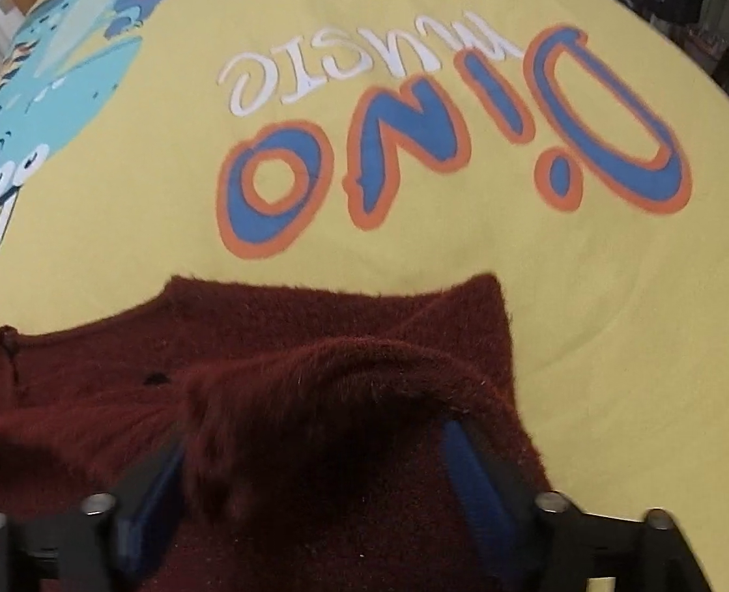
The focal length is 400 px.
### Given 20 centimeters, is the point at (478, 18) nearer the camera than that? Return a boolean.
false

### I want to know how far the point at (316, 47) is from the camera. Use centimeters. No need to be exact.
approx. 32 centimeters

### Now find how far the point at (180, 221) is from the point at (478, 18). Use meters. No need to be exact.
approx. 0.34 meters

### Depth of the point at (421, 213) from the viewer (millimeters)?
approx. 217 millimeters

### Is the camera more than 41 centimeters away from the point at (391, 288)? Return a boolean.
false

